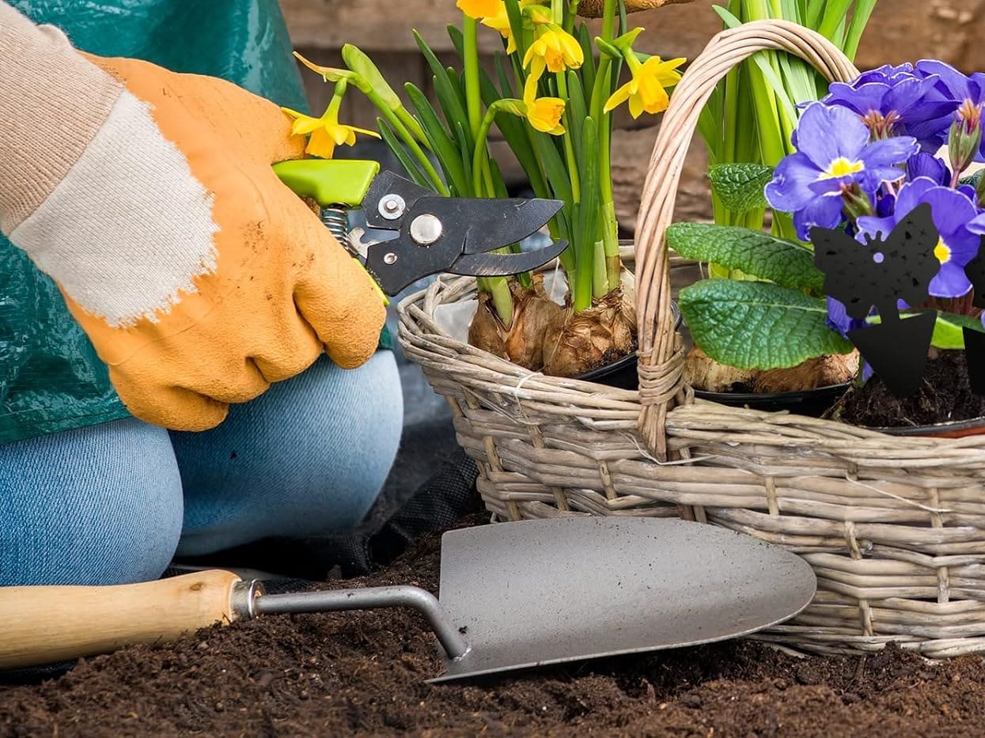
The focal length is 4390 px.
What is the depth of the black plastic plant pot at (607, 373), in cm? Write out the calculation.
Edges: (577, 378), (638, 378)
Physical span ≈ 2.7 cm
Apparent span = 638 - 577 = 61 px
Distance = focal length × physical span / apparent span = 4390 × 2.7 / 61 = 194.3 cm
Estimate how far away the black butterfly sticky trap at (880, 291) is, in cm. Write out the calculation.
Edges: (911, 211), (911, 393)
Physical span ≈ 7.3 cm
Apparent span = 393 - 211 = 182 px
Distance = focal length × physical span / apparent span = 4390 × 7.3 / 182 = 176.1 cm
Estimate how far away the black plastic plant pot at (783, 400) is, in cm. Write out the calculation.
Edges: (696, 396), (849, 387)
Physical span ≈ 6.5 cm
Apparent span = √((849 - 696)² + (396 - 387)²) = 153 px
Distance = focal length × physical span / apparent span = 4390 × 6.5 / 153 = 186.5 cm
